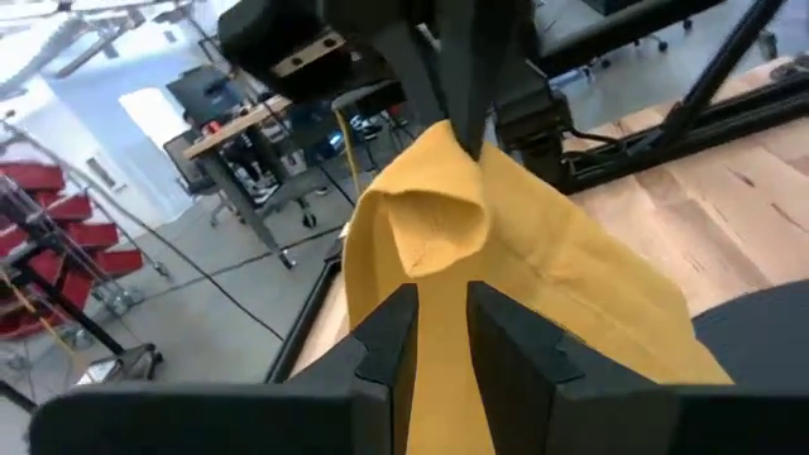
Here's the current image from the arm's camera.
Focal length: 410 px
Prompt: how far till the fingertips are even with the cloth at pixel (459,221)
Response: 16mm

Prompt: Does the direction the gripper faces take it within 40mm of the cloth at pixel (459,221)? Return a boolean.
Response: true

